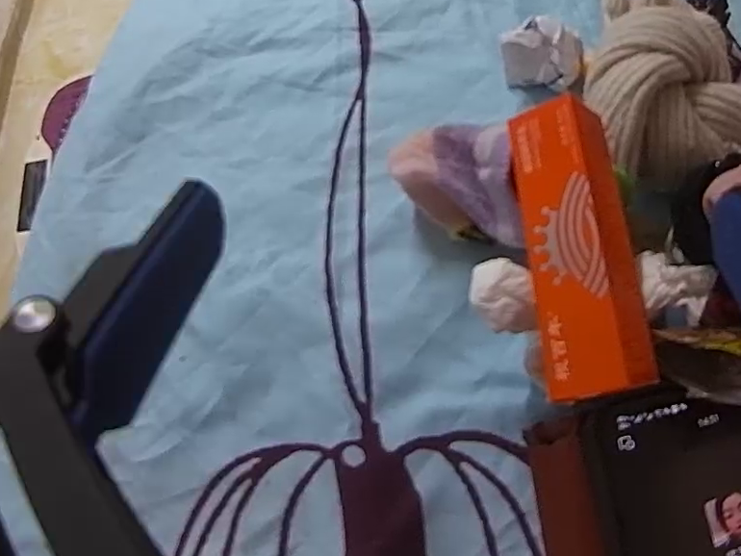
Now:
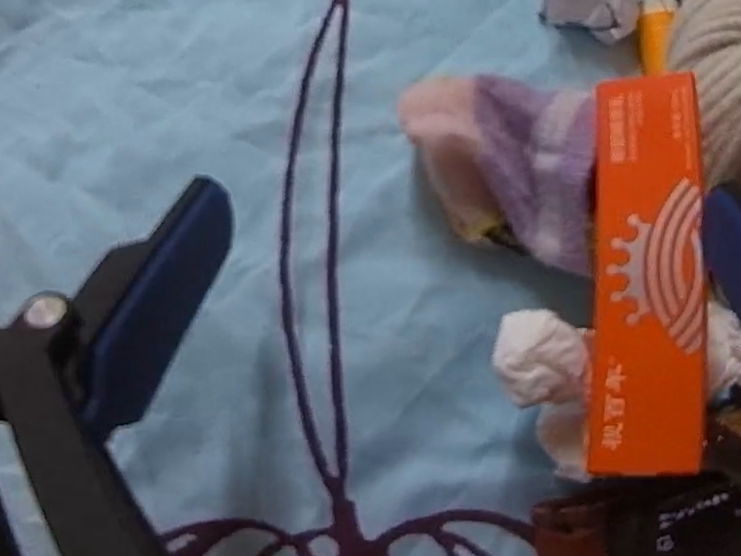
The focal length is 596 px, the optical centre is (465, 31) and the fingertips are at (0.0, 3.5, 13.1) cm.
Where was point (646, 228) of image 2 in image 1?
[554, 214]
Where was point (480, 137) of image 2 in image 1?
[437, 168]
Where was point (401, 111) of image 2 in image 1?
[390, 160]
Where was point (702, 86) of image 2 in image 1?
[597, 98]
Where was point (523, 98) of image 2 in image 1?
[468, 134]
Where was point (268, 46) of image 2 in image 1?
[313, 131]
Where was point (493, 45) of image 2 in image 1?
[475, 108]
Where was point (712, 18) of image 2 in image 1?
[605, 46]
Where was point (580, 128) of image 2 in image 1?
[501, 149]
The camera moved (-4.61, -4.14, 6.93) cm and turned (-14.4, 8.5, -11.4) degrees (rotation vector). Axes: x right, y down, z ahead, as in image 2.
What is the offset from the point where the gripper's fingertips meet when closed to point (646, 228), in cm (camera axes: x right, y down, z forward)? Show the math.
In image 1: (554, 214)
Lens distortion: large, but it has little effect on this depth
With the camera's turn undone = (554, 214) rotated by (14.4, -8.5, 11.4) degrees = (442, 63)
Disparity in x = 442 - 646 = -204 px
Pixels from centre = 442 - 465 = -23 px
Depth = (focal length · move right - pixels from centre · move ahead) / disparity = (596 · (-4.61) - (-23) · 6.93) / (-204) = (-2747.56 - (-159.39)) / (-204) = -2588.17 / (-204) = 12.7 cm
Right of the camera ≈ 4.1 cm
Down from the camera ≈ 4.5 cm
From the fingertips = (right, down, depth) - fingertips = (4.1, 4.5, 12.7) - (0.0, 3.5, 13.1) = (4.1, 1.0, -0.4) cm
If I closed now, would that point be between the fingertips? maybe
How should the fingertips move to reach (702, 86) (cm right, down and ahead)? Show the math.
In image 1: (597, 98)
Lens distortion: small
With the camera's turn undone = (597, 98) rotated by (14.4, -8.5, 11.4) degrees = (506, -36)
Disparity in x = 506 - 702 = -196 px
Pixels from centre = 506 - 465 = 41 px
Depth = (focal length · move right - pixels from centre · move ahead) / disparity = (596 · (-4.61) - 41 · 6.93) / (-196) = (-2747.56 - 284.13) / (-196) = -3031.69 / (-196) = 15.5 cm
Right of the camera ≈ 6.6 cm
Down from the camera ≈ 1.5 cm
From the fingertips = (right, down, depth) - fingertips = (6.6, 1.5, 15.5) - (0.0, 3.5, 13.1) = (6.6, -2.0, 2.4) cm
If I closed now, would that point be between the fingertips? no
